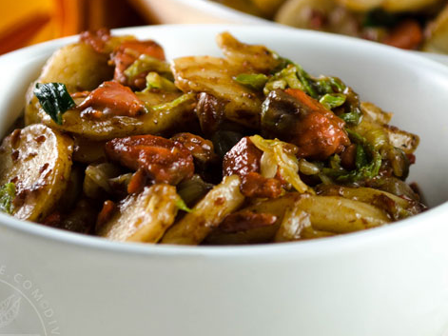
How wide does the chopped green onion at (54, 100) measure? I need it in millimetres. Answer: About 8 mm, judging by the image.
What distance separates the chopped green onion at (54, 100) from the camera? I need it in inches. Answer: Its depth is about 12.4 in.
